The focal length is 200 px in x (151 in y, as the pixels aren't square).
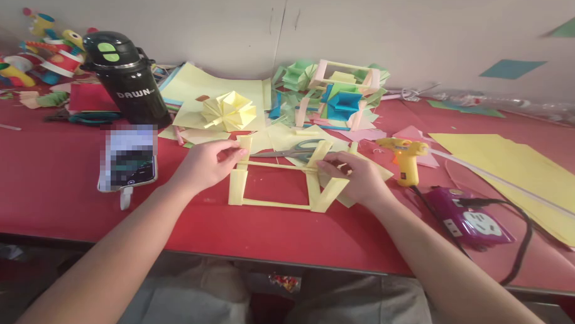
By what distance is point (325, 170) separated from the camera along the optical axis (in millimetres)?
359

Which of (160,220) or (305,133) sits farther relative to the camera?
(305,133)

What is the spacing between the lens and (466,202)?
0.365m

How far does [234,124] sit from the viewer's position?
39.1 cm

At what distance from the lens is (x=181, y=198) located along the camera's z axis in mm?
254

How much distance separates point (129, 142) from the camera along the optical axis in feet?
1.032

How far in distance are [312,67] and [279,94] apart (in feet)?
0.420

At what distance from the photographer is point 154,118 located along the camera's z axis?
0.359 metres

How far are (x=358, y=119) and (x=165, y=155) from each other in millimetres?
441

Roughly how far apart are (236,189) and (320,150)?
0.505 feet

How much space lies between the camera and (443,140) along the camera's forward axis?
54.3cm

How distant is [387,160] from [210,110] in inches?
15.26

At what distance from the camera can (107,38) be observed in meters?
0.220

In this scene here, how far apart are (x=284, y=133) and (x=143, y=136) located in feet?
0.934

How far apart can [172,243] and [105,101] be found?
422mm

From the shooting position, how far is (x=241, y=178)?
261mm

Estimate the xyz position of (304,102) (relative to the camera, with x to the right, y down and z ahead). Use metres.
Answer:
(0.039, -0.183, 0.448)

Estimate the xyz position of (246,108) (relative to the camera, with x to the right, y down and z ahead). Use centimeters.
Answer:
(-8.1, -14.0, 36.8)

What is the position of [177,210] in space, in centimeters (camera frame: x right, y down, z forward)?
(-14.2, 8.2, 25.4)

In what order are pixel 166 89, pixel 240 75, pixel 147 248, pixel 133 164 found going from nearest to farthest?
pixel 147 248, pixel 133 164, pixel 166 89, pixel 240 75

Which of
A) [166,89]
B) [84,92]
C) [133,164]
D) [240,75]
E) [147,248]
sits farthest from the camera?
[240,75]

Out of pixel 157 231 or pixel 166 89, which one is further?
pixel 166 89
